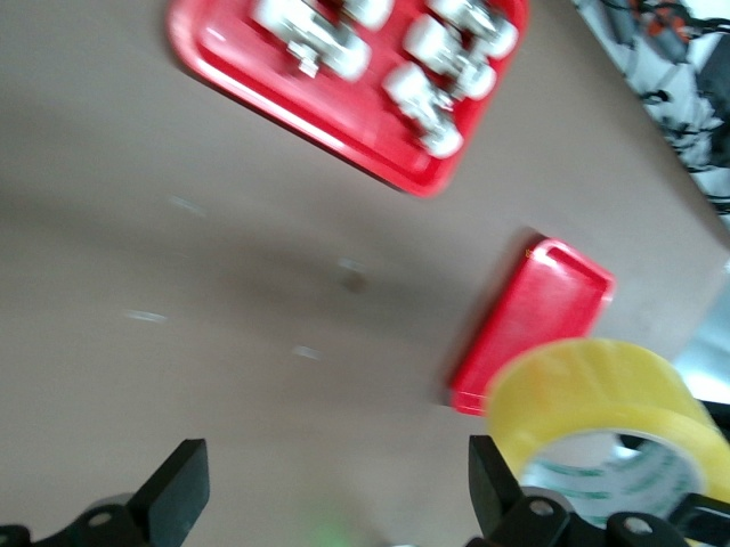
(1) Quick one: lateral offset from the jaws to the tape at column 605, row 398? Use inches.
Solution: right 5.3in
(2) From the fingertips, how far forward (along the gripper axis) is the tape at column 605, row 398? Use inches.
Solution: around 2.7in
